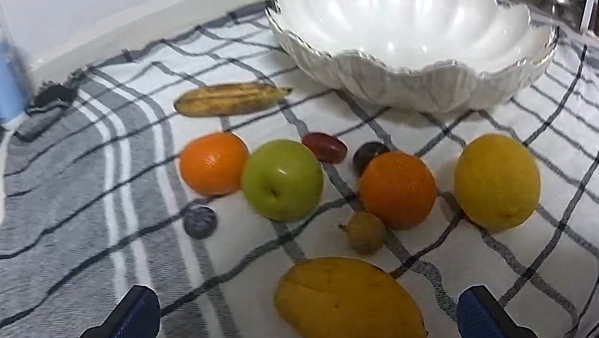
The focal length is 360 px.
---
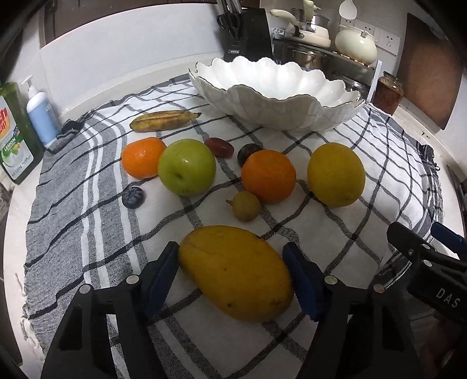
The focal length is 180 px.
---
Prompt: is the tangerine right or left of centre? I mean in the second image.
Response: Left.

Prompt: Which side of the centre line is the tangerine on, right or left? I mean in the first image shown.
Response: Right.

